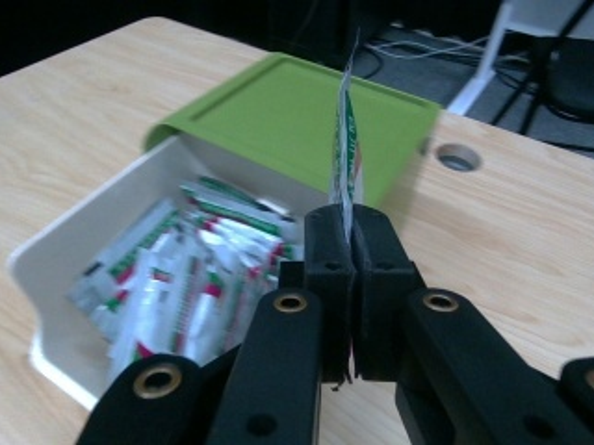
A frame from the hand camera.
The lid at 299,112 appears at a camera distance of 0.260 m.
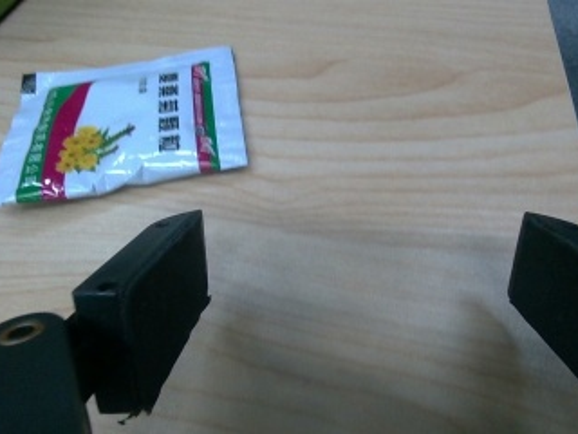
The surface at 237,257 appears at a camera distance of 0.120 m.
